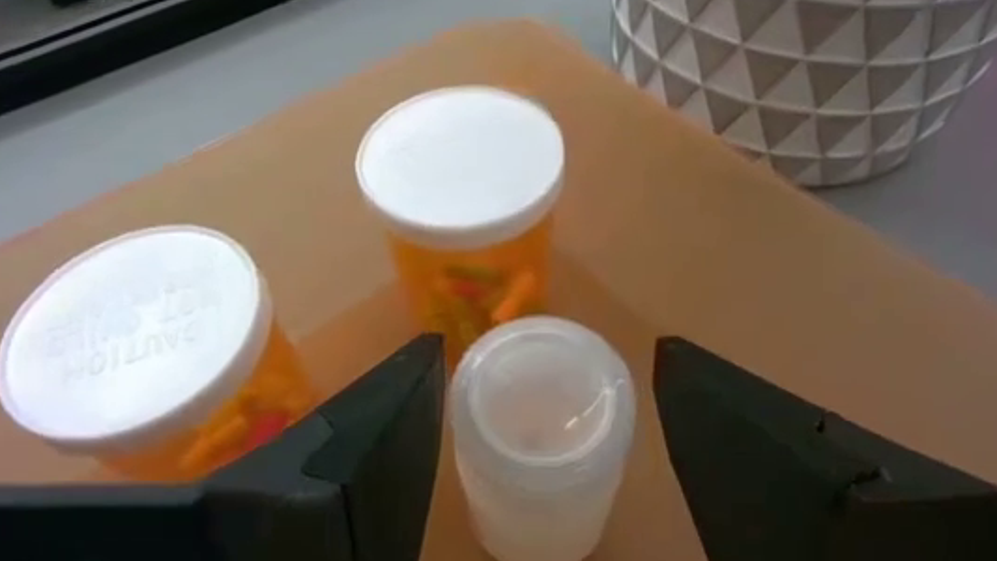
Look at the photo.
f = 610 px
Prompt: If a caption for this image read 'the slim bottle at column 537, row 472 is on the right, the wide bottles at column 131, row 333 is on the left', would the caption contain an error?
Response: no

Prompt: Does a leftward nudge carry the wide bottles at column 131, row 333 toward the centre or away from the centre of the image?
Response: away from the centre

